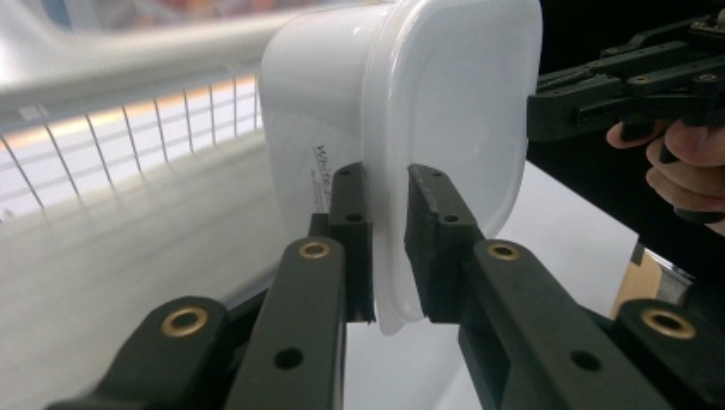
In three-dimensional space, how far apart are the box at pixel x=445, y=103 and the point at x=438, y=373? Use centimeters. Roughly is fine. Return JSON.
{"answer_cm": 22}
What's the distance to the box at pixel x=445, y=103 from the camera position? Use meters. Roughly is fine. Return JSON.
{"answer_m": 0.16}
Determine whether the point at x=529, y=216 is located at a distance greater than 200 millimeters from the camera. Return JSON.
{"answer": true}
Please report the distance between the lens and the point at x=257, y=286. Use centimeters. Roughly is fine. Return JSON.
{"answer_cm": 30}
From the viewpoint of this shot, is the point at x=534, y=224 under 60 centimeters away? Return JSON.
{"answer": true}
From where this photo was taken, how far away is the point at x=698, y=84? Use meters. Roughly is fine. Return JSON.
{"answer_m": 0.16}
